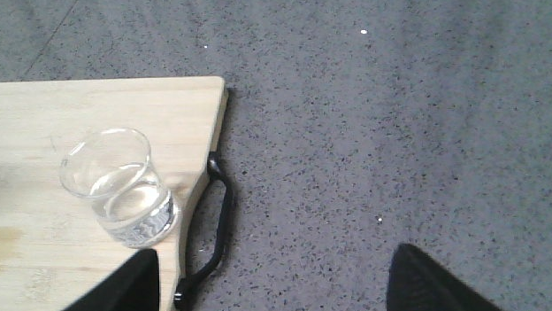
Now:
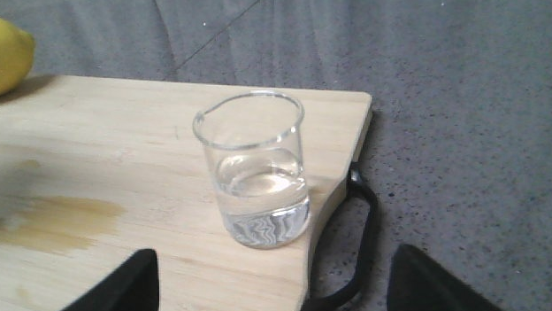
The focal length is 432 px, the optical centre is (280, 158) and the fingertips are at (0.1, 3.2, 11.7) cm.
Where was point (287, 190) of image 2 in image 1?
[153, 206]
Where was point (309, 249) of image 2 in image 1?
[179, 240]
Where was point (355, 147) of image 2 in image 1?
[211, 137]
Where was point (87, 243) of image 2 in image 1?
out of view
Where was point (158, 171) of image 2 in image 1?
[44, 188]
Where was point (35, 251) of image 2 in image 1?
out of view
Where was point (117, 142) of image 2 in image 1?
out of view
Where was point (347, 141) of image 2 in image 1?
[204, 133]
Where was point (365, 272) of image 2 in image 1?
[225, 244]
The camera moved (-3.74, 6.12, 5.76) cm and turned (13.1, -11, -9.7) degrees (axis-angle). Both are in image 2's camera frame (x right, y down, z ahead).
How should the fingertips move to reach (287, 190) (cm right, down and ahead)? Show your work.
In image 1: (153, 206)
Lens distortion: small
Corrected for the turn = (153, 206) rotated by (-13.1, 11, 9.7) degrees = (221, 290)
Disparity in y = 290 - 190 = 100 px
Pixels from centre = 290 - 158 = 132 px
Depth = (focal length * move down - pixels from centre * move ahead) / disparity = (432 * 6.12 - 132 * 5.76) / 100 = (2643.84 - 760.32) / 100 = 1883.52 / 100 = 18.8 cm
Right of the camera = (x - centre x) * depth / focal length = (287 - 280) * 18.8 / 432 = 0.3 cm
Down from the camera = (y - centre y) * depth / focal length = (190 - 158) * 18.8 / 432 = 1.4 cm
From the fingertips = (right, down, depth) - fingertips = (0.3, 1.4, 18.8) - (0.1, 3.2, 11.7) = (0.2, -1.8, 7.1) cm
Between the fingers? no
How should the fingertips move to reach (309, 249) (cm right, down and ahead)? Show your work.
In image 1: (179, 240)
Lens distortion: small
Corrected for the turn = (179, 240) rotated by (-13.1, 11, 9.7) degrees = (238, 332)
Disparity in y = 332 - 249 = 83 px
Pixels from centre = 332 - 158 = 174 px
Depth = (focal length * move down - pixels from centre * move ahead) / disparity = (432 * 6.12 - 174 * 5.76) / 83 = (2643.84 - 1002.24) / 83 = 1641.6 / 83 = 19.8 cm
Right of the camera = (x - centre x) * depth / focal length = (309 - 280) * 19.8 / 432 = 1.3 cm
Down from the camera = (y - centre y) * depth / focal length = (249 - 158) * 19.8 / 432 = 4.2 cm
From the fingertips = (right, down, depth) - fingertips = (1.3, 4.2, 19.8) - (0.1, 3.2, 11.7) = (1.2, 1.0, 8.1) cm
Between the fingers? no
